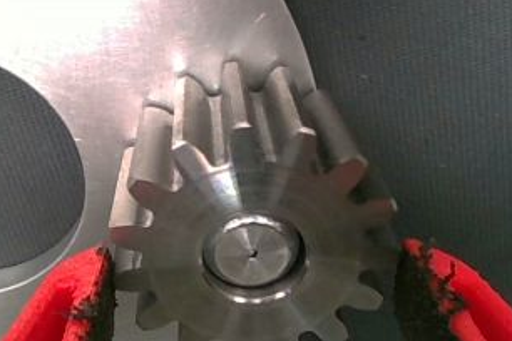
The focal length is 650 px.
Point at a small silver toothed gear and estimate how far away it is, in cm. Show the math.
Location: (246, 234)
Edge pixels: (110, 225), (392, 201)
Apparent size = √((392 − 110)² + (225 − 201)²) = 283 px
True size ≈ 3.9 cm
Distance from the camera = focal length × true size ÷ apparent size = 650 × 3.9 ÷ 283 = 9.0 cm
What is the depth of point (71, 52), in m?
0.109
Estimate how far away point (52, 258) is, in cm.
12.7
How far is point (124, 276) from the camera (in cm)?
9.3
